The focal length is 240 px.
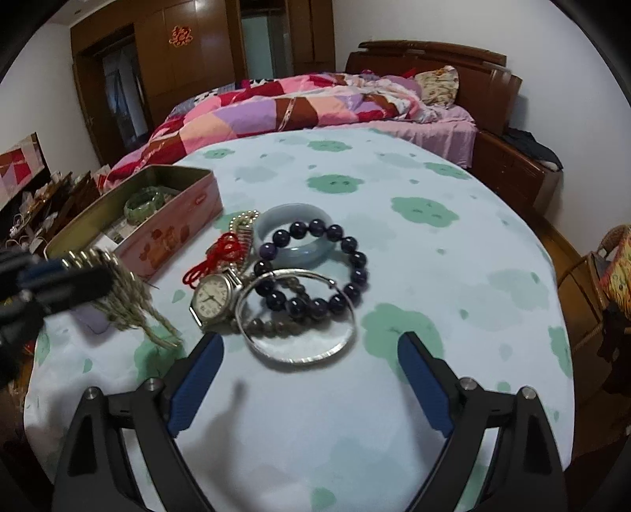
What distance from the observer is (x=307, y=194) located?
256 mm

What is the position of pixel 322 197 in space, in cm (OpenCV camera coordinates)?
(1.5, -7.6, 25.0)

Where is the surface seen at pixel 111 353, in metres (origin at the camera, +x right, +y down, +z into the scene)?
(-0.154, 0.066, 0.133)

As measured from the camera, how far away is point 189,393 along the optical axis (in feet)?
0.23

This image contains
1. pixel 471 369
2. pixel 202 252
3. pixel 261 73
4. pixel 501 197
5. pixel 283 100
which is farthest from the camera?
pixel 261 73

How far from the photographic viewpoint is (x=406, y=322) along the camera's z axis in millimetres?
142

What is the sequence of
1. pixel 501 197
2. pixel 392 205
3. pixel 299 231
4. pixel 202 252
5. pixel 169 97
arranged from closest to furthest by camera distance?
pixel 299 231
pixel 202 252
pixel 392 205
pixel 501 197
pixel 169 97

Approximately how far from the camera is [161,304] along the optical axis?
168 millimetres

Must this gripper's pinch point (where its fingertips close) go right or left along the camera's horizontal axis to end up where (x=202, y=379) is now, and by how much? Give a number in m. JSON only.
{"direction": "left", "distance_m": 0.044}

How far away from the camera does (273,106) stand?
82.3 centimetres

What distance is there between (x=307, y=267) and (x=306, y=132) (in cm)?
32.4

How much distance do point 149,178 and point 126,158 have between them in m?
0.76

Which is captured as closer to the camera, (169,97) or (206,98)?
(206,98)

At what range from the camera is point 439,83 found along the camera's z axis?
106.8cm

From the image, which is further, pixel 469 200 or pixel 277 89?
pixel 277 89

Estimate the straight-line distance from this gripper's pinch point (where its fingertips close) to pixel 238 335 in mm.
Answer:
51

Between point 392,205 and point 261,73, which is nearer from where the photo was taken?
point 392,205

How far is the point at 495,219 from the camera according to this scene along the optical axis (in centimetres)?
19.8

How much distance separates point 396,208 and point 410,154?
153 millimetres

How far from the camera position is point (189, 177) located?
25.3 centimetres

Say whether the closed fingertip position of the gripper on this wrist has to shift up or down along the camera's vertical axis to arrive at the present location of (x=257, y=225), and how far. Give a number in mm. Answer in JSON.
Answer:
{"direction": "up", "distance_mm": 75}

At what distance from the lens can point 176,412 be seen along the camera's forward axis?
6.0 cm

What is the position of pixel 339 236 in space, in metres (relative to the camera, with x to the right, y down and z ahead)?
(0.024, -0.025, 0.179)

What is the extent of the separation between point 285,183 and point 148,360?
0.773 feet

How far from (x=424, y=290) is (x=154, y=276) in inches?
8.87

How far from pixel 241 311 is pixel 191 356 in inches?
2.91

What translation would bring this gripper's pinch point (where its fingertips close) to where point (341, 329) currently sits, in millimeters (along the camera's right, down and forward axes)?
(20, 2, 17)
